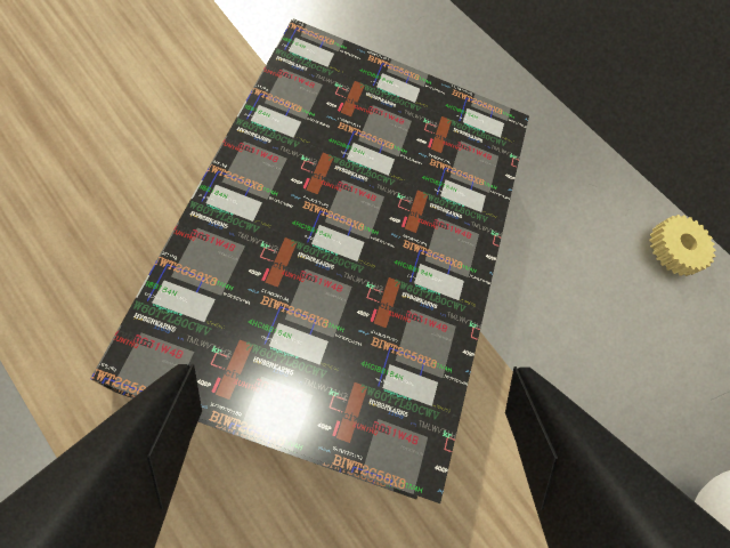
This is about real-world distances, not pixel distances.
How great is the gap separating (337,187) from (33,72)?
192 millimetres

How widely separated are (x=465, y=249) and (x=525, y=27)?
1.30 meters

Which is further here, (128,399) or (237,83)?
(237,83)

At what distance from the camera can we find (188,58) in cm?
30.9

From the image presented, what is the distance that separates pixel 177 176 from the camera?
27.8 cm

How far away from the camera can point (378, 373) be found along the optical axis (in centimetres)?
22.4

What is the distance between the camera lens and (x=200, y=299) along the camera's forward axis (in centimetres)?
22.0

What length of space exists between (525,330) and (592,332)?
1.73 inches

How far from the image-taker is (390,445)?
0.21m

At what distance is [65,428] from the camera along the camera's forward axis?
22.2cm

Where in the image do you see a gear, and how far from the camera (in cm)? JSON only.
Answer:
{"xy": [682, 246], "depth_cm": 32.0}

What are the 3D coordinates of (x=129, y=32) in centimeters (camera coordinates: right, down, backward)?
(-14.6, -15.0, -30.7)

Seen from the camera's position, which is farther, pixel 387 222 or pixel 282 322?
pixel 387 222

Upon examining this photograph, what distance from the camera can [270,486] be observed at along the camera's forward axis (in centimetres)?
23.0

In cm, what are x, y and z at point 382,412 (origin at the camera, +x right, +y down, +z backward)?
(0.8, 6.1, -21.8)

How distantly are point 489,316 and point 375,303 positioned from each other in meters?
0.08

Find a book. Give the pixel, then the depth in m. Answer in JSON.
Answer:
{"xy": [334, 265], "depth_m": 0.239}

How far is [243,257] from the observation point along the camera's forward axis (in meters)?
0.23

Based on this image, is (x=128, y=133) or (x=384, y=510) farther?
(x=128, y=133)
